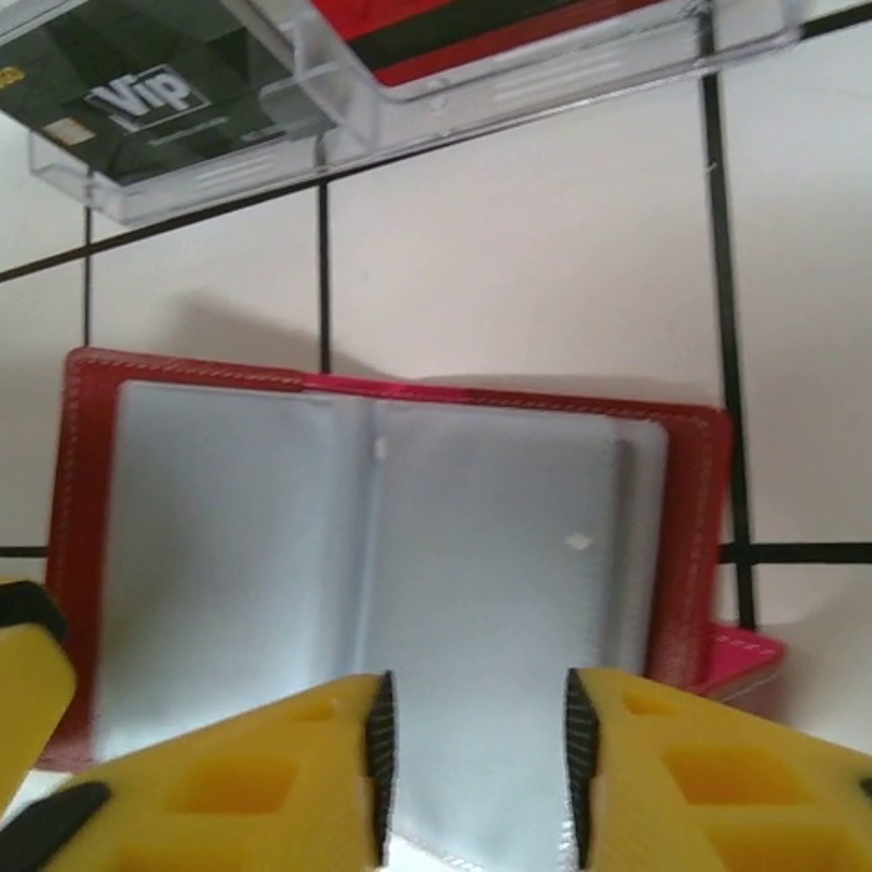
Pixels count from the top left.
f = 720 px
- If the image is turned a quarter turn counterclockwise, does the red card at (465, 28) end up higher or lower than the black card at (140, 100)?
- higher
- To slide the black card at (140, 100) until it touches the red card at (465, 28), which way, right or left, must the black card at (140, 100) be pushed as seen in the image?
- right
